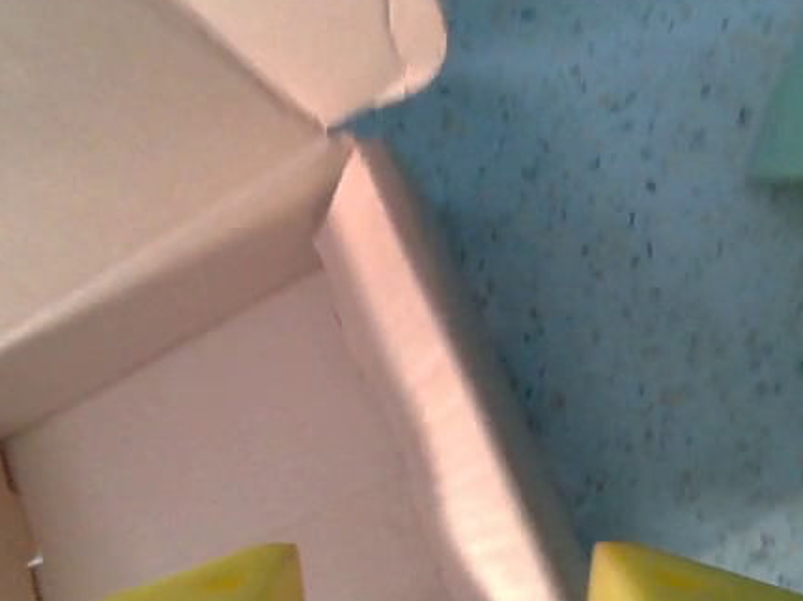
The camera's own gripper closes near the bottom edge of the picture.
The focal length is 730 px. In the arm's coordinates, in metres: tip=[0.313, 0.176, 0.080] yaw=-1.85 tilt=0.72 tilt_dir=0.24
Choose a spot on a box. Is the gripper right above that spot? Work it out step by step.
Box: at (155, 331)
Where the gripper would land: (516, 545)
Offset right in the image ≈ -0.104 m
Offset up in the image ≈ 0.045 m
Image right, in the arm's axes = (cos(yaw), sin(yaw)) = (cos(-1.85), sin(-1.85)) = (-0.276, -0.961)
Image up, in the arm's axes = (-sin(yaw), cos(yaw)) = (0.961, -0.276)
Move = offset right * image right + offset up * image up = -0.104 * (-0.276, -0.961) + 0.045 * (0.961, -0.276) = (0.072, 0.088) m
Goal = tip + move = (0.313, 0.176) + (0.072, 0.088) = (0.385, 0.264) m
Distance to move = sqrt(0.072^2 + 0.088^2) = 0.114 m
Lined up (within 0.02 m)? 0.114 >= 0.02, so no
